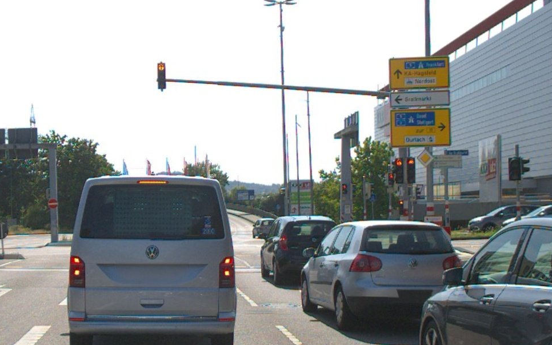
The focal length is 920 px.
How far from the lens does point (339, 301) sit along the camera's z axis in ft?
43.3

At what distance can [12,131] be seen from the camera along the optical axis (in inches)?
2183

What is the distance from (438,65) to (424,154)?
283 centimetres

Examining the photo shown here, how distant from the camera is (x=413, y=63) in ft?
103

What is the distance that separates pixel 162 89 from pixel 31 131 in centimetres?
2751

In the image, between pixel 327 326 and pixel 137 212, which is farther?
pixel 327 326

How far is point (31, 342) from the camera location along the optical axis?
11.1 metres

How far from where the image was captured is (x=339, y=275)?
517 inches

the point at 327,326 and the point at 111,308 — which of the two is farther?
the point at 327,326

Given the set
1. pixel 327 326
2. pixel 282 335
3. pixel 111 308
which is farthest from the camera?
pixel 327 326

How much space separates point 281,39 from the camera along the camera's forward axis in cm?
5852

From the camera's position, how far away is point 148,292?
9.62m

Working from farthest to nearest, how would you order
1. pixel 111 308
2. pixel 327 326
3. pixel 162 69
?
pixel 162 69 > pixel 327 326 > pixel 111 308

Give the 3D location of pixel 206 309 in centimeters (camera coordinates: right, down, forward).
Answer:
(-73, 138, 971)

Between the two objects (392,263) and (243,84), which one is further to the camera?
(243,84)

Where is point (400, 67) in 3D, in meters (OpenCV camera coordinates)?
(4.08, -3.31, 31.41)

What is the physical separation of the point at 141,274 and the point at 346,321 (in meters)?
4.11

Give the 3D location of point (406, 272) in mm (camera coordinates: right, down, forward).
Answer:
(1744, 1282, 12598)

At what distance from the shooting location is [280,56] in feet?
192

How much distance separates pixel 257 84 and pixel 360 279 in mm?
18890

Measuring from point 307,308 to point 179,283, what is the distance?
619 cm

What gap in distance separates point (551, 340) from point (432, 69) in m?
25.8

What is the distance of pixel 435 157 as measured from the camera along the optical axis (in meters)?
32.7
